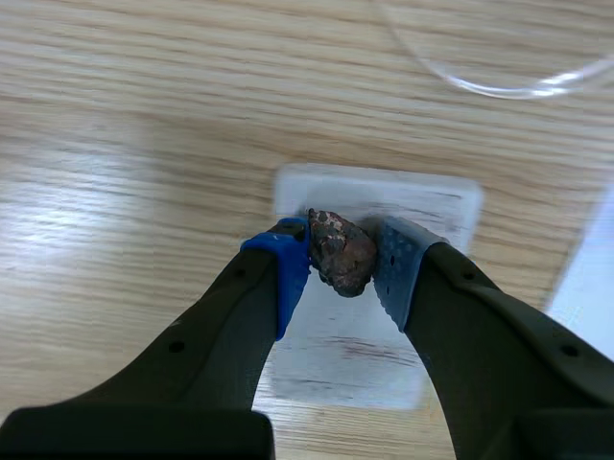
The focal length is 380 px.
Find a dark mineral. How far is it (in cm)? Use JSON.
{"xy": [343, 253], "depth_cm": 12.8}
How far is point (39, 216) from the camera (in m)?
0.137
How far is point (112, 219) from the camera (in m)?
0.136
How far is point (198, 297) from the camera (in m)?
0.151
